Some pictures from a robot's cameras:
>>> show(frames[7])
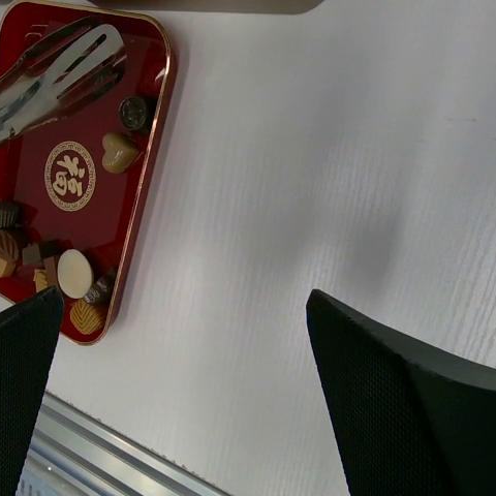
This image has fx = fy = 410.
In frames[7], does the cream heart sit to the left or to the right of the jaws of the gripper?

Left

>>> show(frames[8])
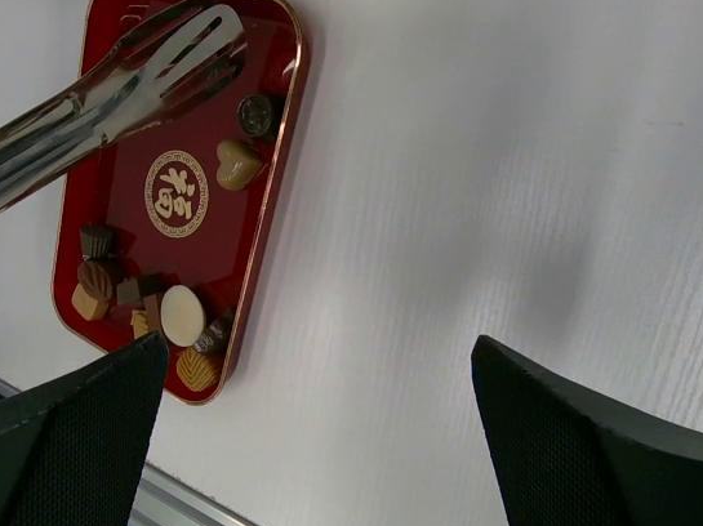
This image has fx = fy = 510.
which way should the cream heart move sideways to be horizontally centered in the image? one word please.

Right

